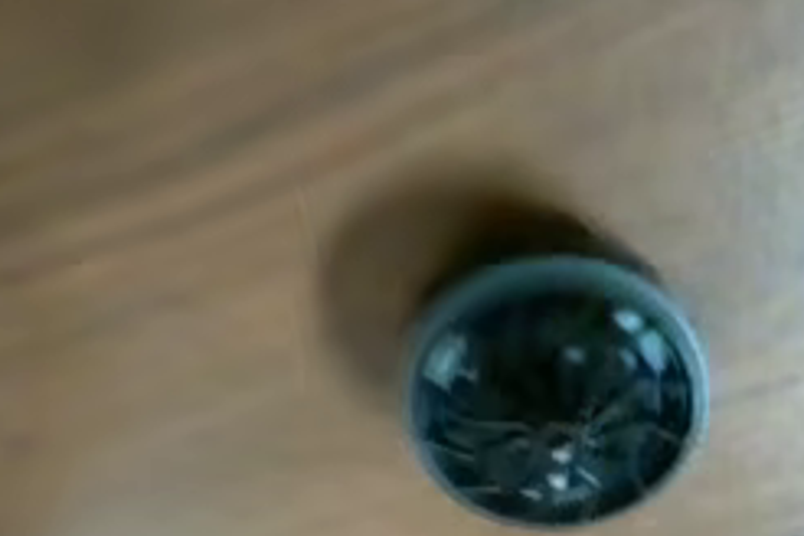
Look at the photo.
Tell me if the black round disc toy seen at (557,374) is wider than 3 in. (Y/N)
N.
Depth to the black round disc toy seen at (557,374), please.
About 17.6 cm.
